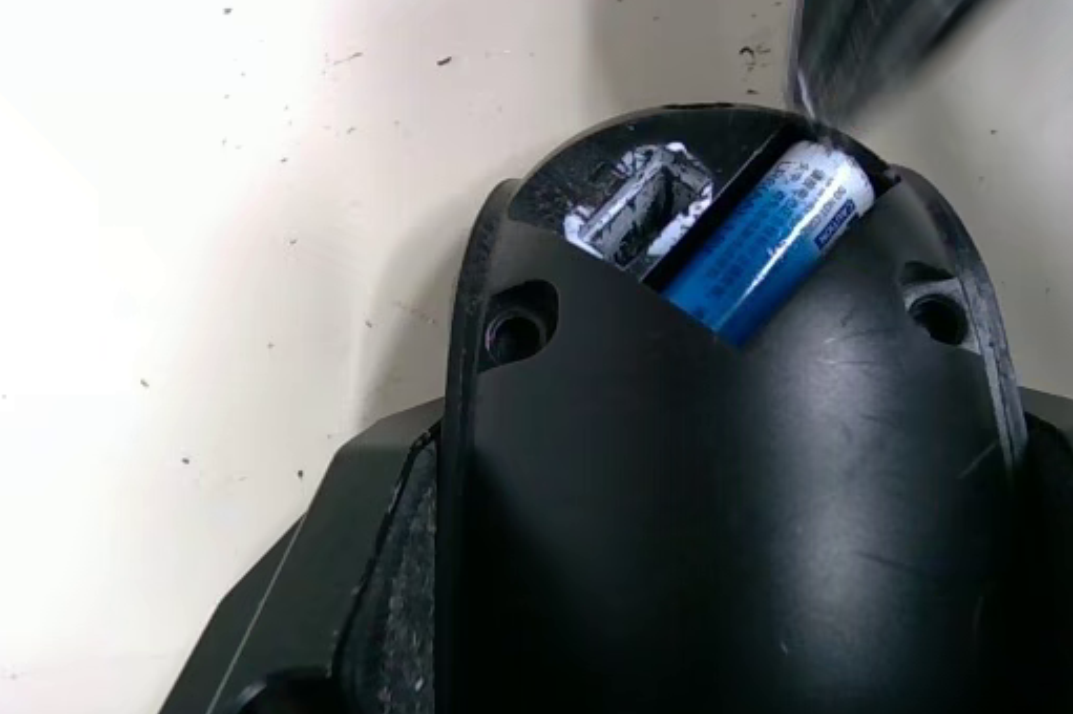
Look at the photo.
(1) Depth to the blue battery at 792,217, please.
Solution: 87 mm
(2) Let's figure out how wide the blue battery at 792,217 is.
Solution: 10 mm
